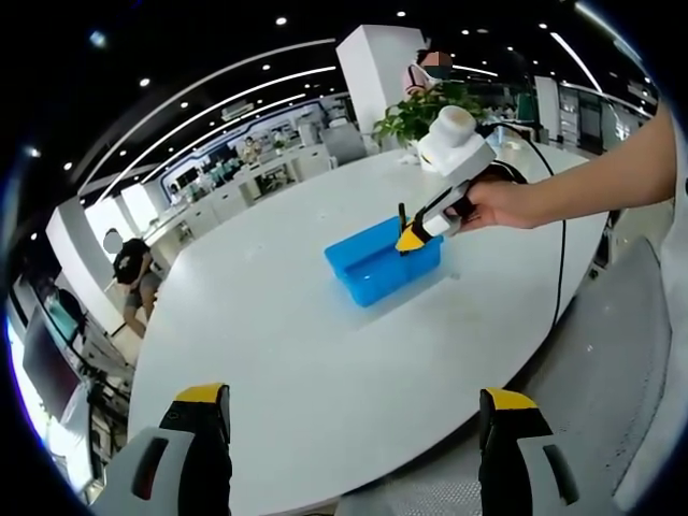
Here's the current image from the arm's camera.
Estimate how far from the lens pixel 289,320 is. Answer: 0.363 metres
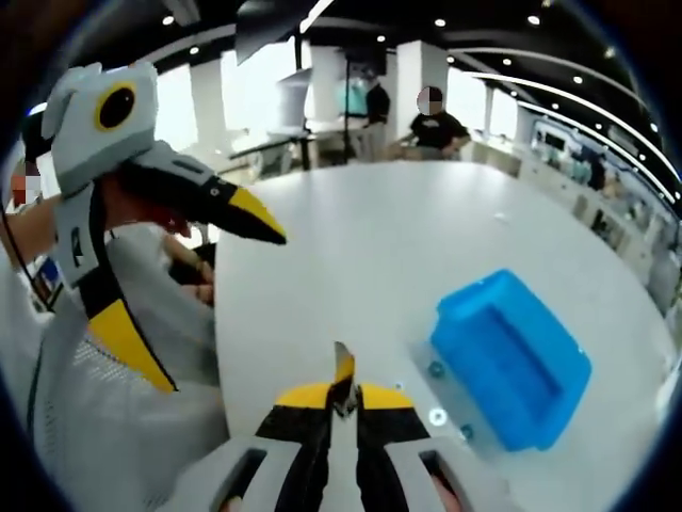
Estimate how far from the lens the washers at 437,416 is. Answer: 0.156 metres
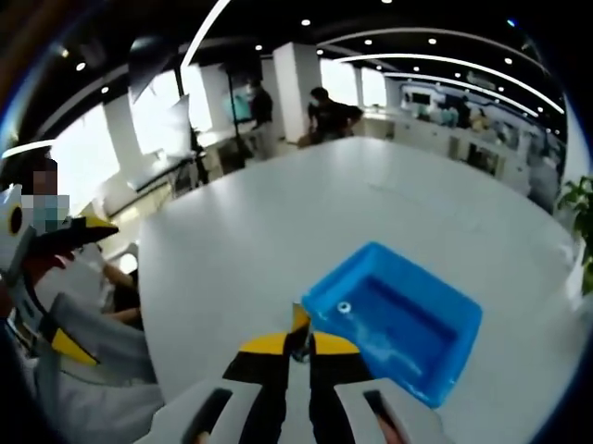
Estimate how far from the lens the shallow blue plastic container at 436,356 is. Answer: 0.148 metres
